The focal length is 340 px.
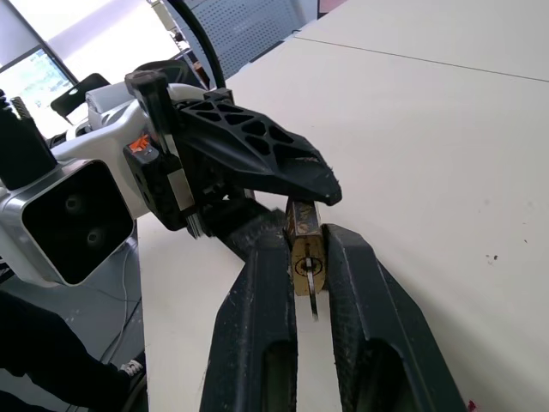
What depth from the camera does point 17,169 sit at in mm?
124

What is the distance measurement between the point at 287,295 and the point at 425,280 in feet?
0.532

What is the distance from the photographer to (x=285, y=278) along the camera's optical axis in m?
0.070

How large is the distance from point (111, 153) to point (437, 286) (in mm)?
187

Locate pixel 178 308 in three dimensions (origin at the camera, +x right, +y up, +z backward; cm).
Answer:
(-7.5, -8.4, -27.7)

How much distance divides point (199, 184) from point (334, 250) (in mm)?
91

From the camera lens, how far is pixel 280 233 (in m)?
0.091

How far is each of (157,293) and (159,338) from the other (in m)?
0.047

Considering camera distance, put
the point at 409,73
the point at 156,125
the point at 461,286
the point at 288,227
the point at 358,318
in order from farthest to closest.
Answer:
the point at 409,73
the point at 461,286
the point at 156,125
the point at 288,227
the point at 358,318

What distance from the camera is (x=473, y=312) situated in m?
0.177

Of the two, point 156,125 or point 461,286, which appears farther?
point 461,286

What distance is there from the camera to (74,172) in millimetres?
130

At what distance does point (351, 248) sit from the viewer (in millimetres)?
79

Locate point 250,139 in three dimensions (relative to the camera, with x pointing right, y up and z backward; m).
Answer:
(-0.006, 0.022, -0.110)

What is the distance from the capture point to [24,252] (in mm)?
129

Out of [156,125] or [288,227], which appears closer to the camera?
[288,227]

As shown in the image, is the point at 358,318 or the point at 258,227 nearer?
the point at 358,318

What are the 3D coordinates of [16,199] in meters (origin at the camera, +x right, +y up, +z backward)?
(-0.093, 0.002, -0.122)

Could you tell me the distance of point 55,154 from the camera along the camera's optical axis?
5.61 inches

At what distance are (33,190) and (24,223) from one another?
0.013 meters

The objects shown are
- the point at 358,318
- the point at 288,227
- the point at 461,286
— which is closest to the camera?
the point at 358,318

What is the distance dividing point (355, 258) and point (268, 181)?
1.55 inches

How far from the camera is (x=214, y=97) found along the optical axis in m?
0.147
